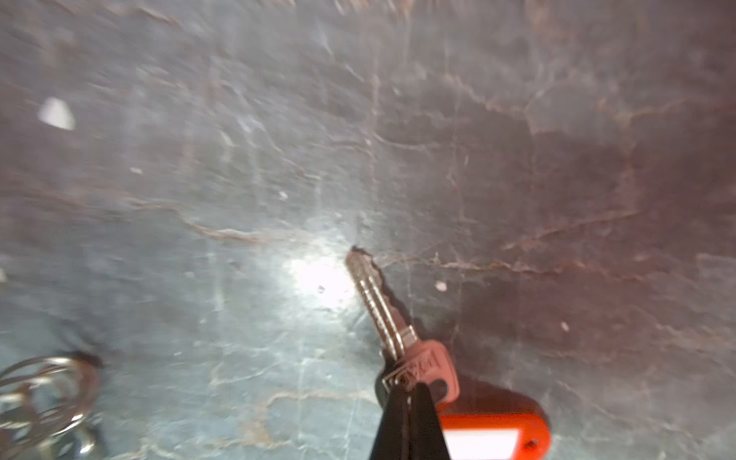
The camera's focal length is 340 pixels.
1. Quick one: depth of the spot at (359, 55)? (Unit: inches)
3.5 inches
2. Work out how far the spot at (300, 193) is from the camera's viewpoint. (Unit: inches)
4.0 inches
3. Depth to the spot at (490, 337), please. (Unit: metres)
0.103 metres
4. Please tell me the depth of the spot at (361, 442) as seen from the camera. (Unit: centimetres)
12.4 centimetres
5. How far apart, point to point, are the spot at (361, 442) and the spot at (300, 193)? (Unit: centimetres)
8.4 centimetres
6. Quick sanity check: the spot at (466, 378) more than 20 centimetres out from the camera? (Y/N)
N
